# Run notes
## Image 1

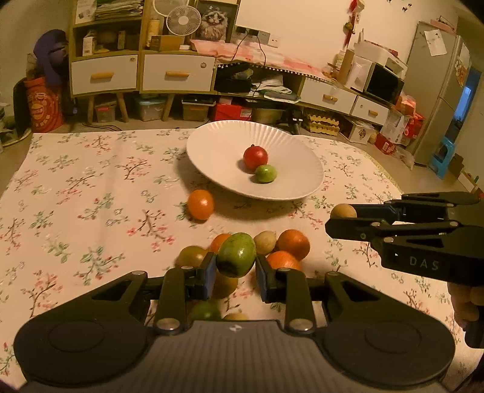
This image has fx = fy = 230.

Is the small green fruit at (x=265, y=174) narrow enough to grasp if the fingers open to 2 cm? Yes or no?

no

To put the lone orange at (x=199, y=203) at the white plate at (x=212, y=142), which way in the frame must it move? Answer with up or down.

up

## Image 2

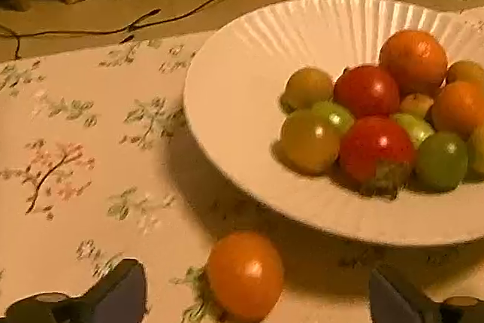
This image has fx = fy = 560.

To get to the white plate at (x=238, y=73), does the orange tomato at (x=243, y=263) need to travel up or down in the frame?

up

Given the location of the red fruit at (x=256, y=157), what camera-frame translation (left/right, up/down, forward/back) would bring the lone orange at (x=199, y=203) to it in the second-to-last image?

7.1 cm to the right, 7.1 cm up, 7.9 cm forward

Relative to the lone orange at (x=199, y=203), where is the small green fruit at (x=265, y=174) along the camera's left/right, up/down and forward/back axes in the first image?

8.3 cm to the right, 4.4 cm up, 6.3 cm forward

